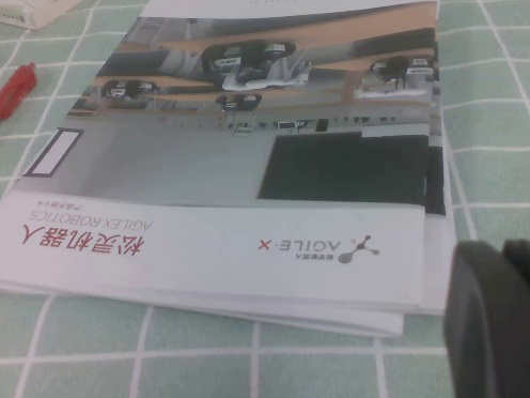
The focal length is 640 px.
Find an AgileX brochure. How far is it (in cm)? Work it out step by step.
Position in the image: (269, 151)
Endpoints: (23, 176), (442, 150)
Size in the image = sqrt((442 - 23)**2 + (176 - 150)**2) = 420 px
Real size ~ 21.8 cm
Depth = focal length * real size / size in the image = 640 * 21.8 / 420 = 33.2 cm
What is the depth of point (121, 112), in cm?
38.2
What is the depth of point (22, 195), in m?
0.336
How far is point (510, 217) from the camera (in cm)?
29.4
